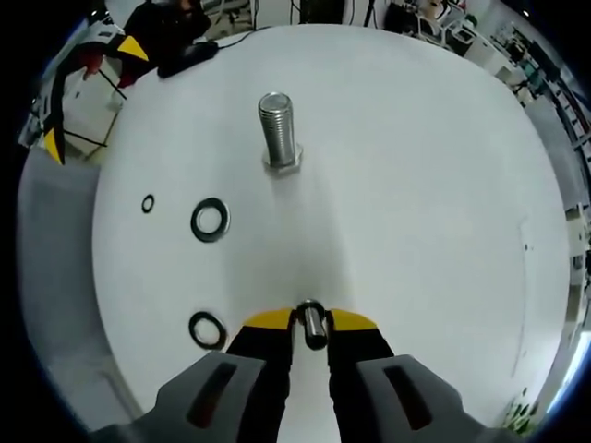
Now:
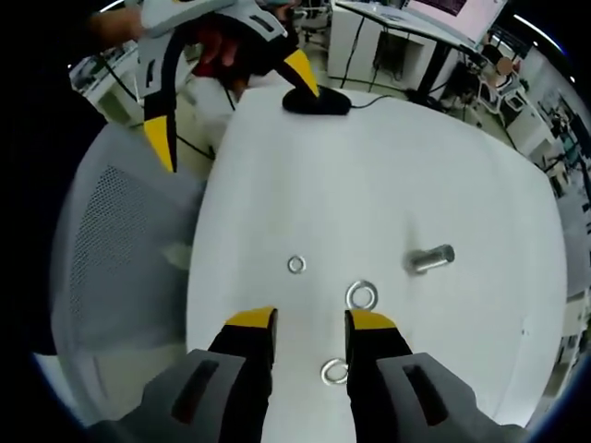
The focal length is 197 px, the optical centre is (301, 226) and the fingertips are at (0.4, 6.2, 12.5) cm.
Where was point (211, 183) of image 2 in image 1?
[104, 166]
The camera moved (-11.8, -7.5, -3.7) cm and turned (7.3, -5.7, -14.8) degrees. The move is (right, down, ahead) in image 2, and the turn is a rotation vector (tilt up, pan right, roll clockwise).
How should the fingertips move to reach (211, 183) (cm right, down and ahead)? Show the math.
Match in image 1: (104, 166)
Lens distortion: too large to triangulate
Depth ~ 23.7 cm
Right of the camera ~ -11.9 cm
Down from the camera ~ -5.7 cm
From the fingertips = (right, down, depth) - fingertips = (-11.9, -5.7, 23.7) - (0.4, 6.2, 12.5) = (-12.3, -11.9, 11.2) cm
Would the fingertips close on that exact spot? no
